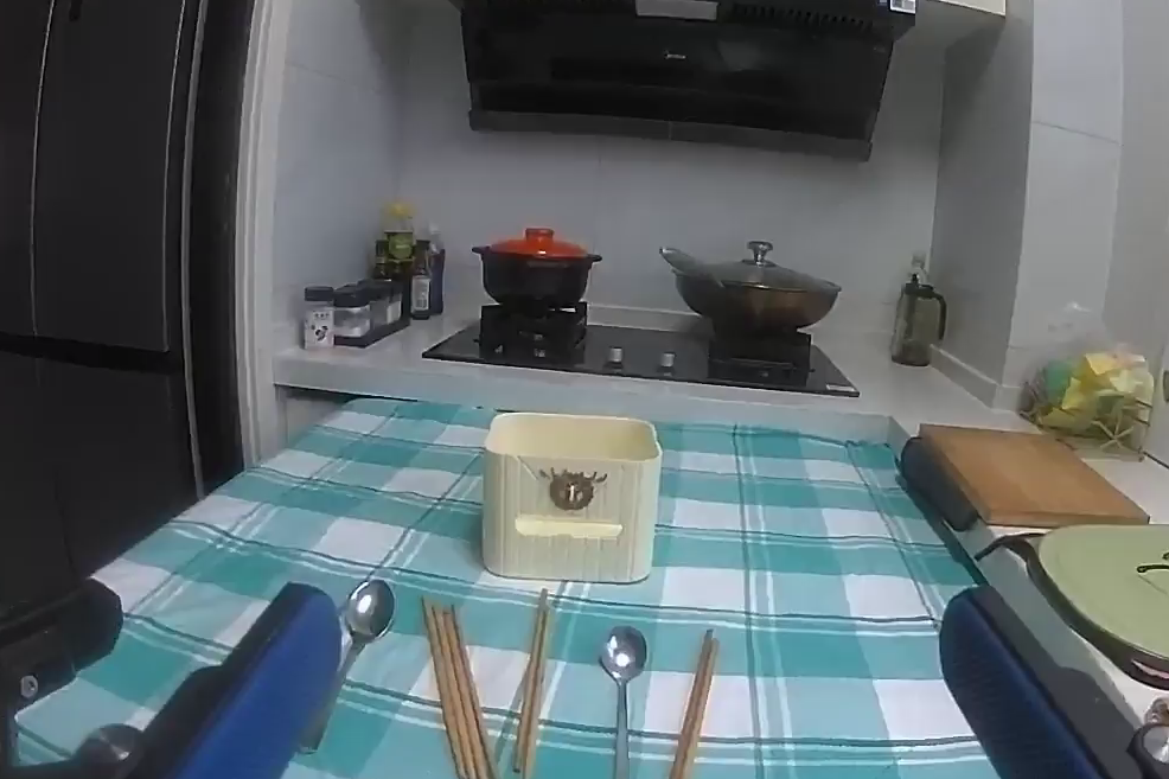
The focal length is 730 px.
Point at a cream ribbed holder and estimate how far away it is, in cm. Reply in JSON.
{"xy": [574, 485], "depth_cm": 62.4}
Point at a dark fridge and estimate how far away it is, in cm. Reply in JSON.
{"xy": [72, 110], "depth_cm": 100.1}
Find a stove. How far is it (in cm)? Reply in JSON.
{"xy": [547, 340], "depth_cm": 135.7}
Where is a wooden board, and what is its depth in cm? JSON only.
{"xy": [1028, 480], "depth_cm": 74.7}
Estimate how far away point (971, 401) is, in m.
1.19
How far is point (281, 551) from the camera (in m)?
0.63
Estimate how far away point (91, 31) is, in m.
0.97
